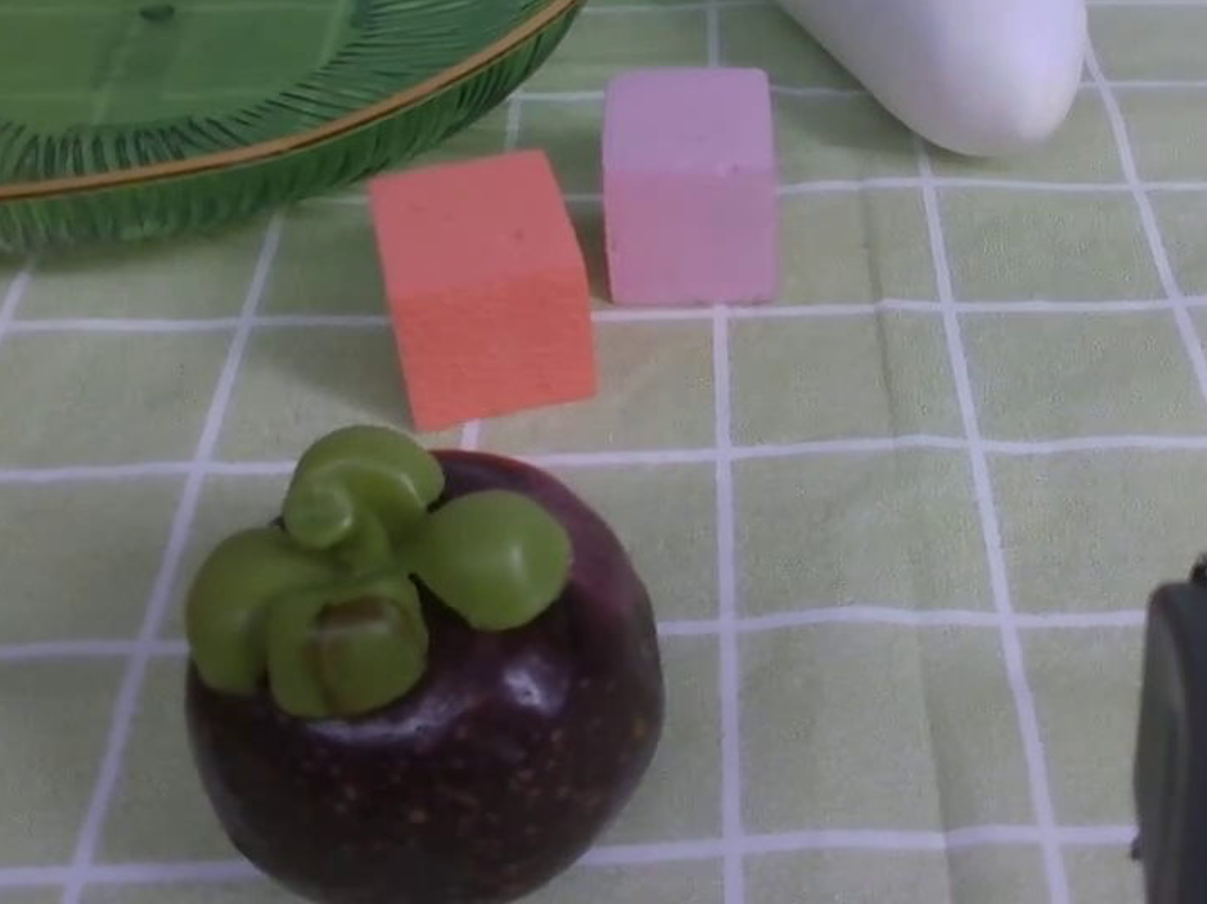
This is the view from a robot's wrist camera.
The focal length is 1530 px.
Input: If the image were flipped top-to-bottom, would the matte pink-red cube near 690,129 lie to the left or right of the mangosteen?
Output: right
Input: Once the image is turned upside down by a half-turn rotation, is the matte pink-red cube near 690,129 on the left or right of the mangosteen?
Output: left
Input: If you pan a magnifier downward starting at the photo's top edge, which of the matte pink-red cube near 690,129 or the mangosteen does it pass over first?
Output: the matte pink-red cube
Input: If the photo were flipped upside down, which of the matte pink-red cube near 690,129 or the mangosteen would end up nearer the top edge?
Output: the mangosteen
